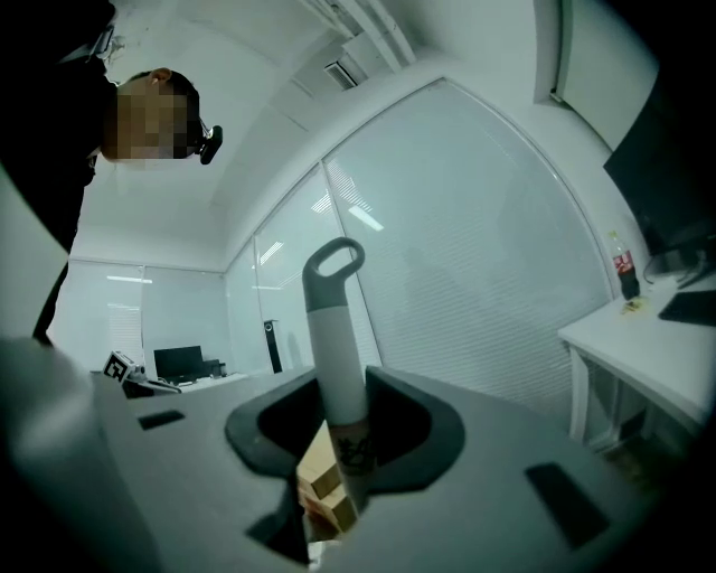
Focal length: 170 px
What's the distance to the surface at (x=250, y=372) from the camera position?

The depth is 162.1 centimeters.

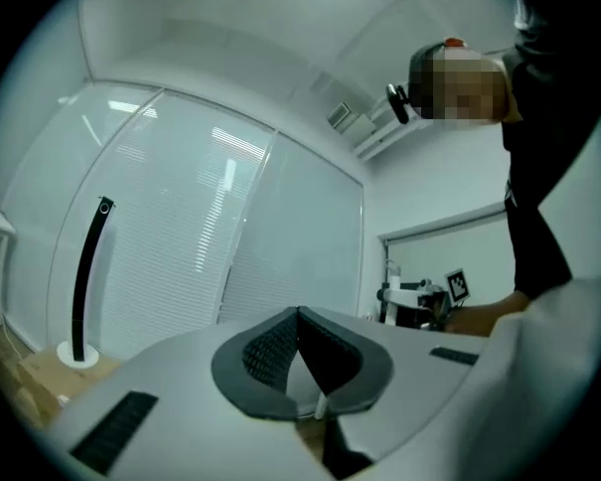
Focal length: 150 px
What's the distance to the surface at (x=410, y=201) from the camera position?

The depth is 132.8 centimeters.

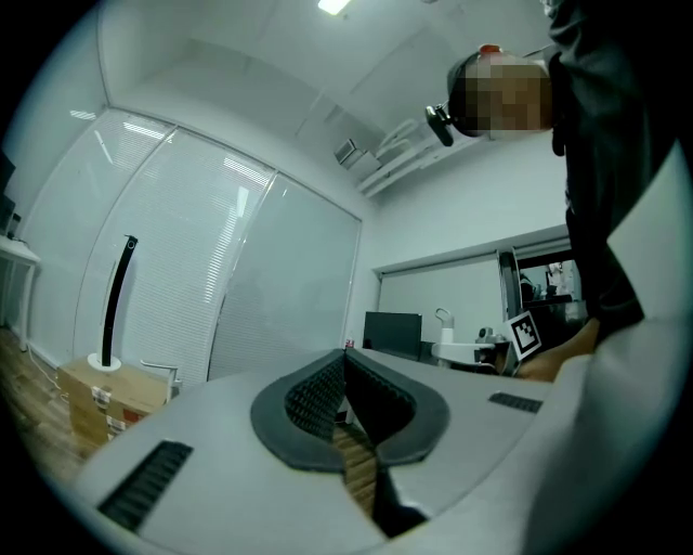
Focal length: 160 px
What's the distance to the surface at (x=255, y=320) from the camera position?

The depth is 111.6 centimeters.

